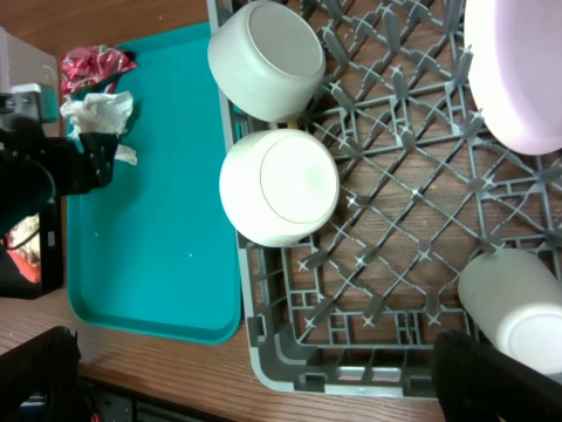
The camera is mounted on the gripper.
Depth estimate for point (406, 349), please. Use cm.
It's roughly 39.6 centimeters from the lens.

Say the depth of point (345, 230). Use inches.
It's roughly 16.6 inches from the lens.

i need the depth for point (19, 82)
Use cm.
Depth: 51.9 centimeters.

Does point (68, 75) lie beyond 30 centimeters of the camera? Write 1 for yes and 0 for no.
1

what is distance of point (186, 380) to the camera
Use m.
Point (186, 380) sits about 0.504 meters away.

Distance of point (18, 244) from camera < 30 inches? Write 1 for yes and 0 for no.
1

